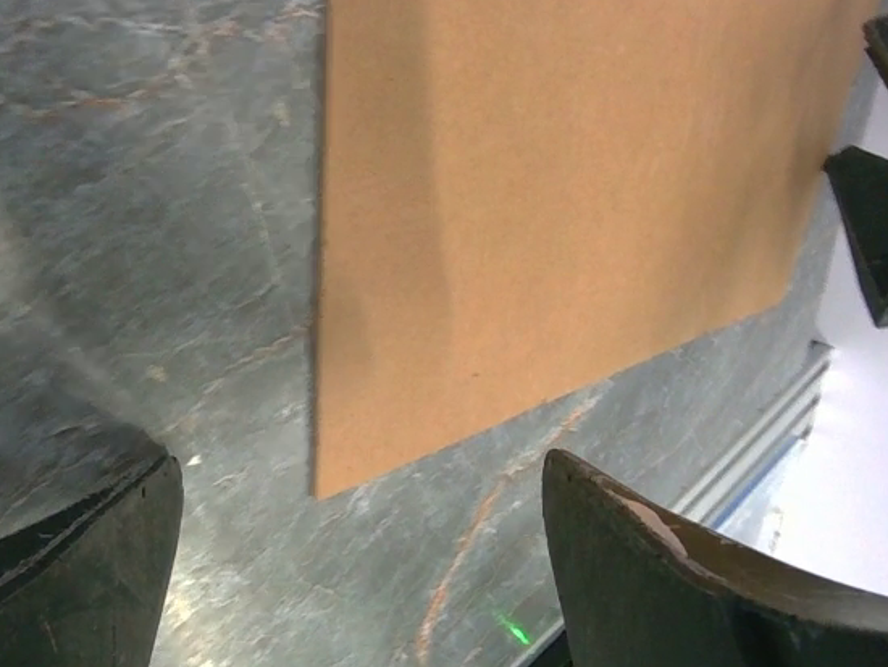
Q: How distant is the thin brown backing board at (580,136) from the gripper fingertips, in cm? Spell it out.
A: twelve centimetres
